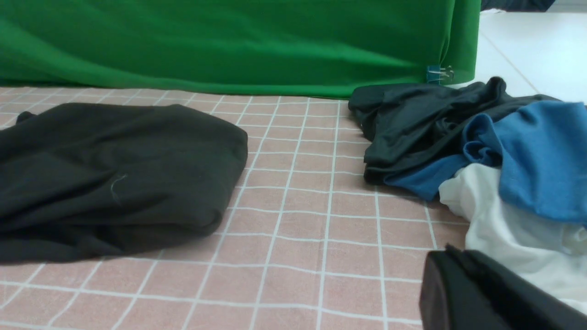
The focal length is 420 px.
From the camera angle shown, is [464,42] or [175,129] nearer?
[175,129]

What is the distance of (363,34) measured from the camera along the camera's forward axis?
65.3 centimetres

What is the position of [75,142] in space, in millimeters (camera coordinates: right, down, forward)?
(-250, -33, 462)

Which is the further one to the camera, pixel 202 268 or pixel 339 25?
pixel 339 25

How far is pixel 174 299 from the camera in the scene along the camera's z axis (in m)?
0.325

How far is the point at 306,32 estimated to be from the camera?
2.152ft

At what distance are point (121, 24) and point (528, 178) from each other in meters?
0.622

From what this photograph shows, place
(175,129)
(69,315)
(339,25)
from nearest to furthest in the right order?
(69,315) < (175,129) < (339,25)

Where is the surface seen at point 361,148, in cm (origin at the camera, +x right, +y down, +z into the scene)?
(7.6, -3.1, 53.1)

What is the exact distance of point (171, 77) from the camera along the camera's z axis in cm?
70.7

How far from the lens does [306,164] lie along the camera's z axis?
0.497 metres

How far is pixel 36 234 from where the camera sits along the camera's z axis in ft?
1.220

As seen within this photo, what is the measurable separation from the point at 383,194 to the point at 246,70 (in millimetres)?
358

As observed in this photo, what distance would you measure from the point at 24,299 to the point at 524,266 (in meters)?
0.384

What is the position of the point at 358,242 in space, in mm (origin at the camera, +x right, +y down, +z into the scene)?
(52, 63, 379)

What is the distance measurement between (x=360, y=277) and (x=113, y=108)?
34.8 cm

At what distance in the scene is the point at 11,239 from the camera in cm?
36.9

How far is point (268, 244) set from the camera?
375 millimetres

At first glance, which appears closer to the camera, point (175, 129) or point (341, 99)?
point (175, 129)

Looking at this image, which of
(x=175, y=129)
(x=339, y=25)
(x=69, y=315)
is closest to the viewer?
(x=69, y=315)

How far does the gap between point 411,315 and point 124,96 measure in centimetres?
56.8

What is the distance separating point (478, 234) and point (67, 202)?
35.4 centimetres

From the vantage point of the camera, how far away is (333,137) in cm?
55.7
